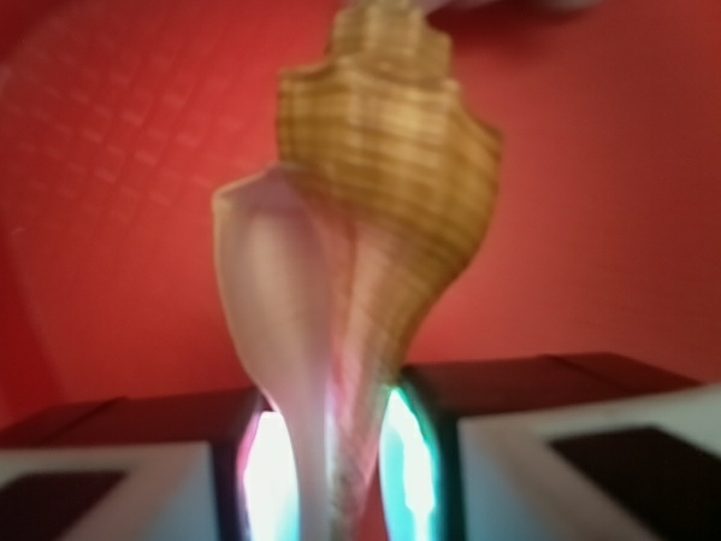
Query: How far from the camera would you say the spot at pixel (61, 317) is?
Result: About 9.5 cm.
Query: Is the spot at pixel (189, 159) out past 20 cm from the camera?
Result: No.
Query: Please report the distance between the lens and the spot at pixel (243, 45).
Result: About 10.2 cm.
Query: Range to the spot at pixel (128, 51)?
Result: About 9.8 cm.
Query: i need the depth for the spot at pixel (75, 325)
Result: About 9.5 cm.
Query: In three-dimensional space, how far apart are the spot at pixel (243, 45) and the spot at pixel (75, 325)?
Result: About 8.5 cm.
